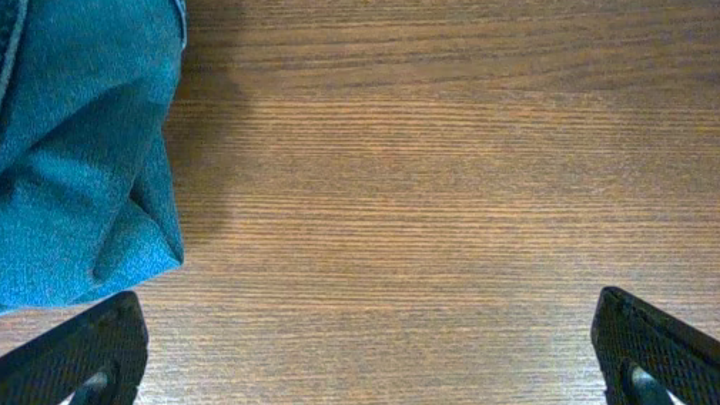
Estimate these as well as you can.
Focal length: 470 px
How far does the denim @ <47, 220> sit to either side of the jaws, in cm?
Left 11.0 centimetres
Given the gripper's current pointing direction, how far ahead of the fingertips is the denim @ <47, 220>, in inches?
2.3 inches
